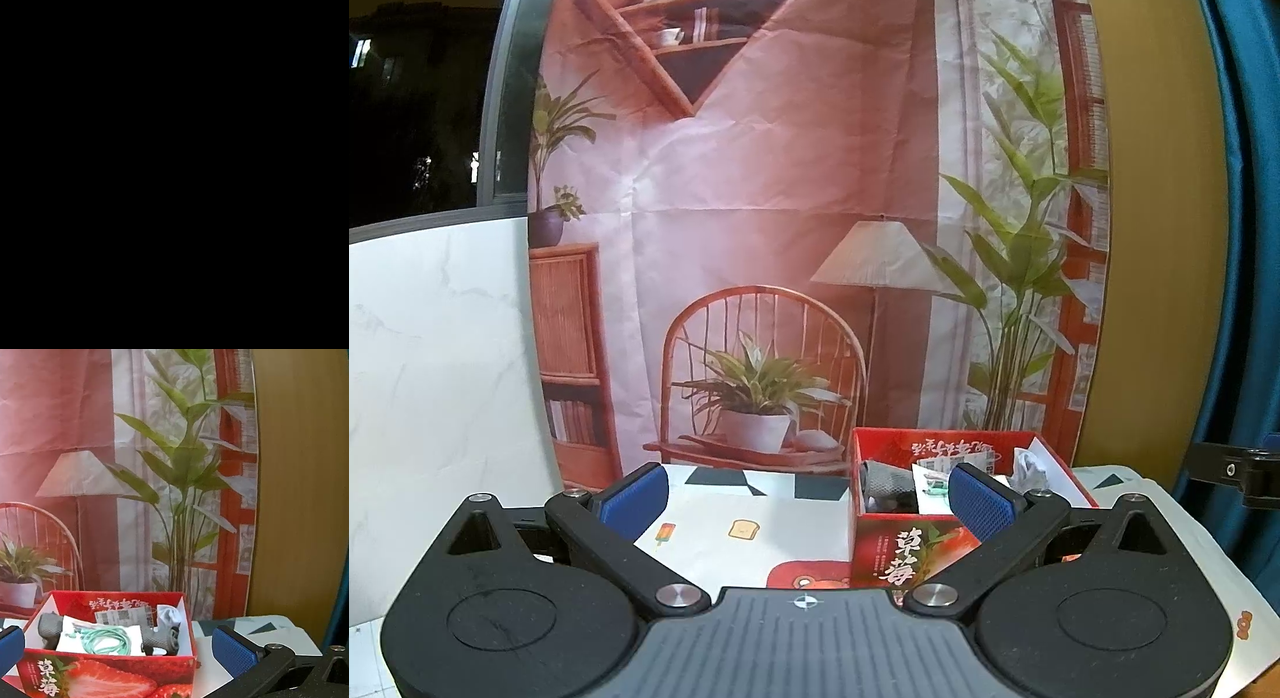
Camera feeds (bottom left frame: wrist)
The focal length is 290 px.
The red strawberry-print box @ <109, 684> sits 40.7 cm from the camera.
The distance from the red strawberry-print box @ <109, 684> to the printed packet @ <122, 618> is 22.2 cm.
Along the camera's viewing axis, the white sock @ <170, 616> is 57.1 cm out.
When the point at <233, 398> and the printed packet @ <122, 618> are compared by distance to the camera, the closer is the printed packet @ <122, 618>.
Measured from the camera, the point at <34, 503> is 75.3 cm away.
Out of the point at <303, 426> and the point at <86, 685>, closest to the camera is the point at <86, 685>.
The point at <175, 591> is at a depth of 84.4 cm.
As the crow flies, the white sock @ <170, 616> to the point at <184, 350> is 68.6 cm.
